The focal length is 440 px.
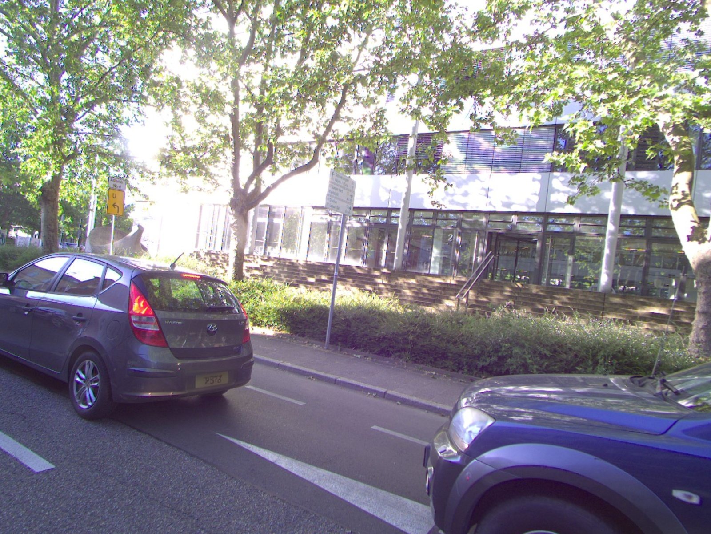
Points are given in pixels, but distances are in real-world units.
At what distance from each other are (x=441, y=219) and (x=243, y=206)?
12.9 m

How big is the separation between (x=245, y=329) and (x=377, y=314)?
18.1ft

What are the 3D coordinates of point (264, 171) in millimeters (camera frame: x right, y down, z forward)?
(-2469, -2490, 11807)

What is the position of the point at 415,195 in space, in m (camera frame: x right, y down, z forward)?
(3.03, -3.49, 22.60)

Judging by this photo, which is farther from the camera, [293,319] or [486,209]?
[486,209]

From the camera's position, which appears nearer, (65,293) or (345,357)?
(65,293)

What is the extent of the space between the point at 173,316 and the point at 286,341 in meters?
5.69

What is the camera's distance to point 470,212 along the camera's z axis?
21.5 metres

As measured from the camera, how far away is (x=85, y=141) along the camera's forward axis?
1973 cm

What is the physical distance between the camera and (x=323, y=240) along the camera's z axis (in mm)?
26727

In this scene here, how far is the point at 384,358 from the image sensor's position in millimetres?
8758

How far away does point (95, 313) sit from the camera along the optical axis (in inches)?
154

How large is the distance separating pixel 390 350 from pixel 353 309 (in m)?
1.57

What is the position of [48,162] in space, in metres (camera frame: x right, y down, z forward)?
(-11.96, -3.92, 16.48)

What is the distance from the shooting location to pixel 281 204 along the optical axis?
2661cm

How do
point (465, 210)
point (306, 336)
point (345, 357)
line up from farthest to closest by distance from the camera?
point (465, 210)
point (306, 336)
point (345, 357)

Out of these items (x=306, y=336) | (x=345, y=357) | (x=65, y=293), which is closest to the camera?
(x=65, y=293)

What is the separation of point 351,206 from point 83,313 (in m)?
6.16

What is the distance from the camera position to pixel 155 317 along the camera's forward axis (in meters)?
3.87

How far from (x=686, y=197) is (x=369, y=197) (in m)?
16.8

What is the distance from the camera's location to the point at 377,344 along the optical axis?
29.3ft

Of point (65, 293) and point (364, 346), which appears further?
point (364, 346)

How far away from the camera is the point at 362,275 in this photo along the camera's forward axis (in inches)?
721
